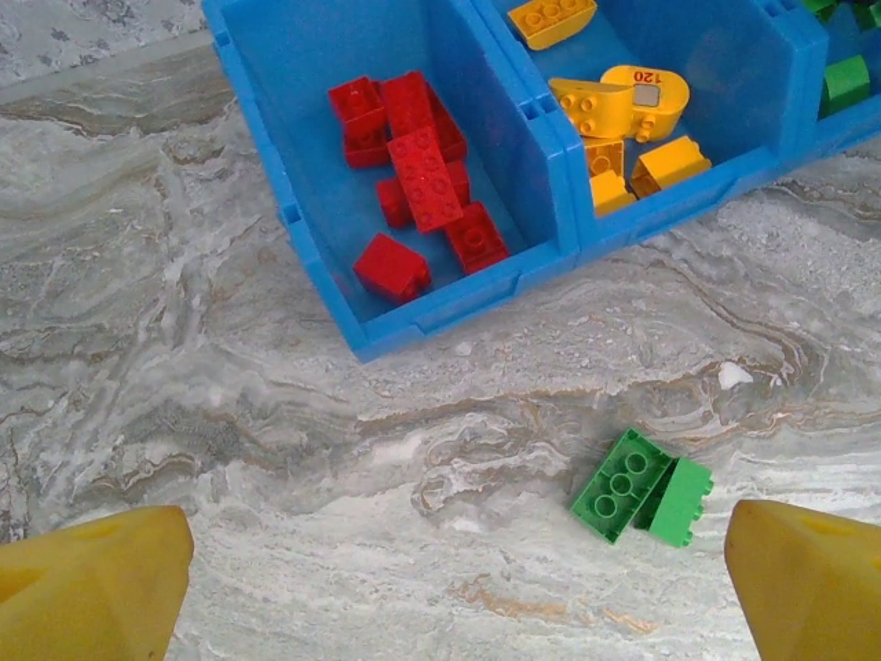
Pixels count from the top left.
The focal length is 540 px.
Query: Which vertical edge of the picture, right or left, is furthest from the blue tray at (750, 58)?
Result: left
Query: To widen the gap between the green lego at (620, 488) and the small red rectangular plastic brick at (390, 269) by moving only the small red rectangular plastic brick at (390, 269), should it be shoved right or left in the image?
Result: left
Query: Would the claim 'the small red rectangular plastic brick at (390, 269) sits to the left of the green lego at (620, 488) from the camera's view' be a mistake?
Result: no
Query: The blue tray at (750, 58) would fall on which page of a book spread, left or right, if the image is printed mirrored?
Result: left
